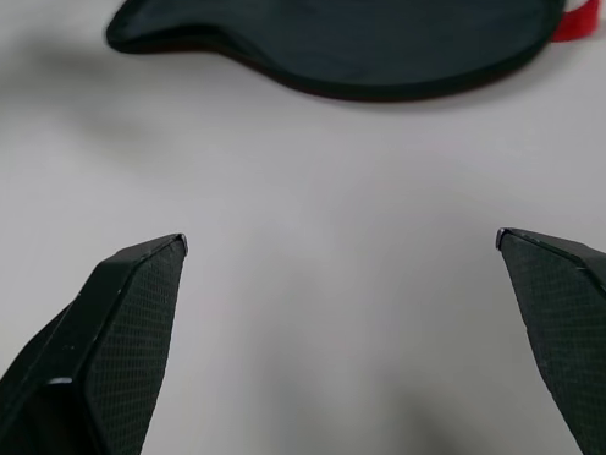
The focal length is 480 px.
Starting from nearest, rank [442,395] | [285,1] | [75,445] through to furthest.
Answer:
[75,445] < [442,395] < [285,1]

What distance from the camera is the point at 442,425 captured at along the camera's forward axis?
0.13 meters

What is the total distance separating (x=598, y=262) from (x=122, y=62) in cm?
27.1

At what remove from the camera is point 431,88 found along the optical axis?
220mm

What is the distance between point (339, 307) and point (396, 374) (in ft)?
0.09

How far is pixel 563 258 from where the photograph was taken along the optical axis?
0.266ft

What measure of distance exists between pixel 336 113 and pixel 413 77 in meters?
0.04

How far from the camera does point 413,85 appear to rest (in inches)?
8.60

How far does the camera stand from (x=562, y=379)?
0.08m

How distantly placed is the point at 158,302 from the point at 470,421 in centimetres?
9.2

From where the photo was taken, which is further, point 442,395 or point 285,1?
point 285,1

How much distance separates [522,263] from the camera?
9.7 cm

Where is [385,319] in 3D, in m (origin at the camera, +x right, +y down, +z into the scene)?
(0.026, 0.029, 0.155)

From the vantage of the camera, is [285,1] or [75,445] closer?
[75,445]

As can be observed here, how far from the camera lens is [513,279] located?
10.1cm

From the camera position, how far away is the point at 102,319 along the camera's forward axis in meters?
0.07

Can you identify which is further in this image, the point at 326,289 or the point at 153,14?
the point at 153,14

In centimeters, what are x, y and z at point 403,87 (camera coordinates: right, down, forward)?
(4.6, -6.5, 22.1)

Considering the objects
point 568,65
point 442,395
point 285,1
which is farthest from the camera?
point 285,1

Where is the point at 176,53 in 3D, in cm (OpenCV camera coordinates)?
(-7.6, -10.5, 28.3)

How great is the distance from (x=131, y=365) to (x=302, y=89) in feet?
0.63

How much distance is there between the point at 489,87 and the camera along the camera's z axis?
21.4 centimetres

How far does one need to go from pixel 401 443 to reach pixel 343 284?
0.05 metres
